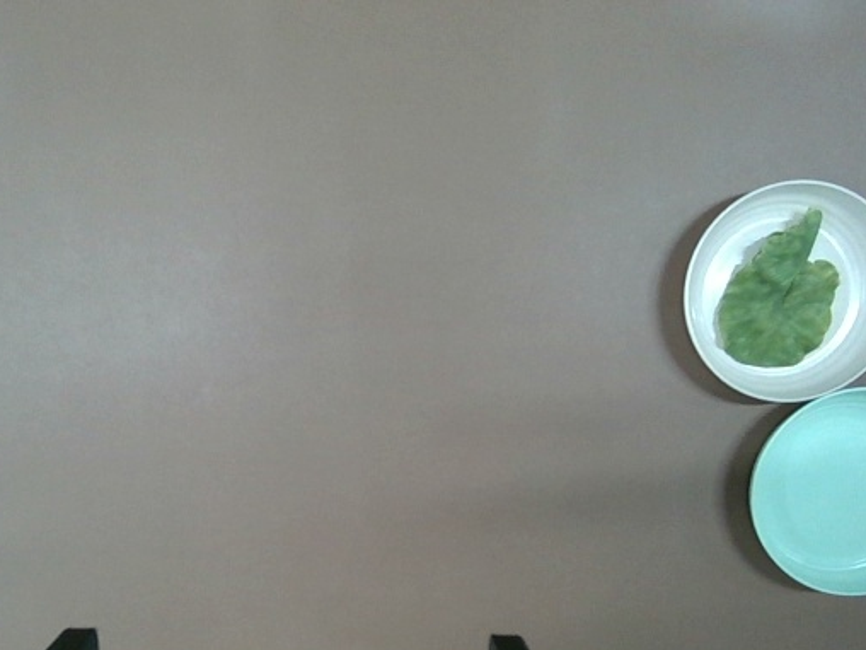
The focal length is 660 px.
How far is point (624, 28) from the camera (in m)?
0.60
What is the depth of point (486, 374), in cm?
63.3
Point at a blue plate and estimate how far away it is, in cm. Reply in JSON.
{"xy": [814, 478], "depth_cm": 62.8}
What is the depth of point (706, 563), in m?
0.65
